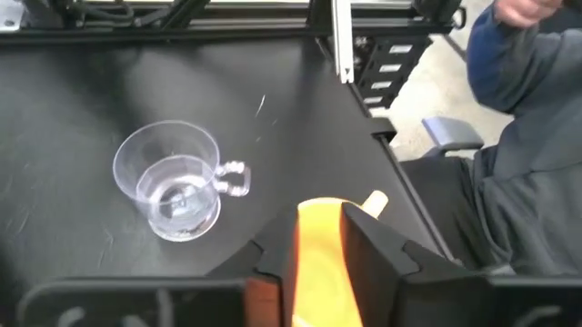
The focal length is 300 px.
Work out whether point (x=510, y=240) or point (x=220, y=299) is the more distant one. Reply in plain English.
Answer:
Probably point (x=510, y=240).
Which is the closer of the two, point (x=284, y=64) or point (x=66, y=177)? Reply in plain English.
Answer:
Point (x=66, y=177) is closest.
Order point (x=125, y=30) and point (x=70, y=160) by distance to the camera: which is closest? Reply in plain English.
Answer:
Closer: point (x=70, y=160)
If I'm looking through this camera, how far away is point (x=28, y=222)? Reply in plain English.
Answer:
That's 9.9 in.
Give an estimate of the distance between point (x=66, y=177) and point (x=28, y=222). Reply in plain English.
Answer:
Around 1.9 in, point to point.
